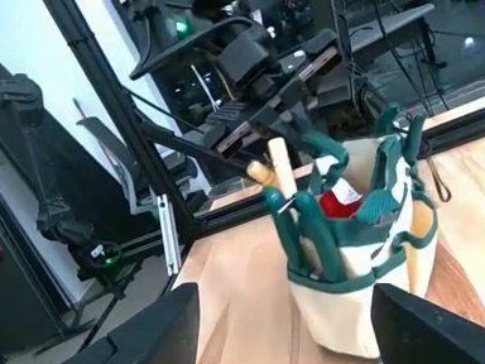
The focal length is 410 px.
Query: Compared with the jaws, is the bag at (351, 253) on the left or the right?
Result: right
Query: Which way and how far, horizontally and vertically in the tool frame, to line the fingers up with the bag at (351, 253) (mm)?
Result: right by 59 / down by 66
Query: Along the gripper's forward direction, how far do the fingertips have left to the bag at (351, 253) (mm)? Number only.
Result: 175
